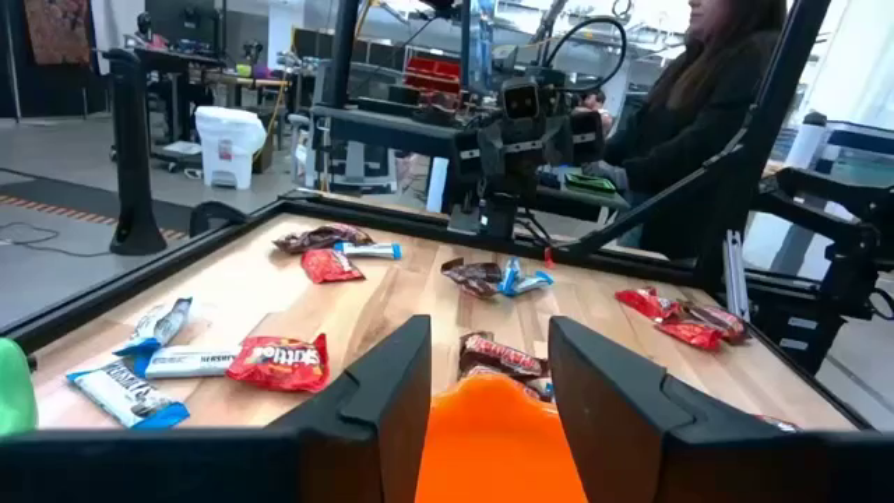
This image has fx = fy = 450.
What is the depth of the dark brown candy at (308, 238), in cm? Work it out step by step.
Actual size ≈ 13.3 cm
Endpoints: (274, 244), (363, 231)
Size in the image = √((363 − 274)² + (244 − 231)²) = 90 px
Distance from the camera = focal length × actual size / size in the image = 450 × 13.3 / 90 = 66.5 cm
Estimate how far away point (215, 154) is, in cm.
363.8
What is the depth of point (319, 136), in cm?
115.2
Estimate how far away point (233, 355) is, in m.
0.368
